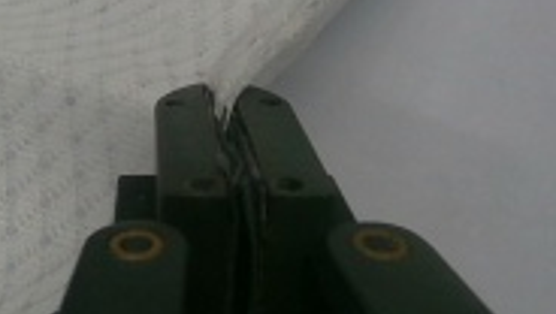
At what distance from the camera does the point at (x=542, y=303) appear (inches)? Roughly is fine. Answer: 6 in
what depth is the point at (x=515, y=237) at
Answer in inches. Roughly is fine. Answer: 6 in
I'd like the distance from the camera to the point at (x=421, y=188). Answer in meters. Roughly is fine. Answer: 0.15 m
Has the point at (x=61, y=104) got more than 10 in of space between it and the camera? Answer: no
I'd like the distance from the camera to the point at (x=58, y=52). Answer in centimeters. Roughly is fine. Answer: 13 cm
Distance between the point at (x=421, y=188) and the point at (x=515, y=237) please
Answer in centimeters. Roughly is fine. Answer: 2 cm
